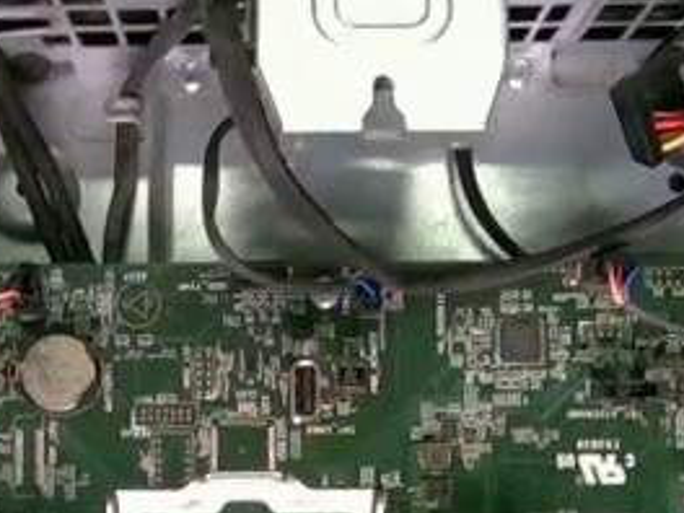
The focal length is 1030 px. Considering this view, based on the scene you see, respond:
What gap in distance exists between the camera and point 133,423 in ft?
0.876

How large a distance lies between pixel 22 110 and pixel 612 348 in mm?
174

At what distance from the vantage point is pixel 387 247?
0.969ft

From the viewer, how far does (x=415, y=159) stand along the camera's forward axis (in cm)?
30.0

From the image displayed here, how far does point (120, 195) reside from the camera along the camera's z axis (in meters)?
0.292

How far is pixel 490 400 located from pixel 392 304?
0.036m

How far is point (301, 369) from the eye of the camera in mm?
262

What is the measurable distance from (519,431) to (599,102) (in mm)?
99

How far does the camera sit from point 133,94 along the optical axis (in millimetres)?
295

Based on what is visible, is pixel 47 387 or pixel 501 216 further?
pixel 501 216

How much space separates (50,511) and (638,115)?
0.176m

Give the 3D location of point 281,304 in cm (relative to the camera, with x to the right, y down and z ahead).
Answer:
(-1.7, 1.3, 27.6)

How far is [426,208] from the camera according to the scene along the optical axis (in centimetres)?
29.8

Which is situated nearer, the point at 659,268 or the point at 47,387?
the point at 47,387

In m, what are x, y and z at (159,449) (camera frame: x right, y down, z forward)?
(-0.048, 0.051, 0.266)

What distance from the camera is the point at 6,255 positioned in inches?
11.44

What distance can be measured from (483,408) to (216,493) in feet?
0.243

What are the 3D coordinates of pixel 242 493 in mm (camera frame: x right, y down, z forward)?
(-26, 63, 265)

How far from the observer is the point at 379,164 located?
0.985ft

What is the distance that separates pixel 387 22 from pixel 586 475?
0.440ft
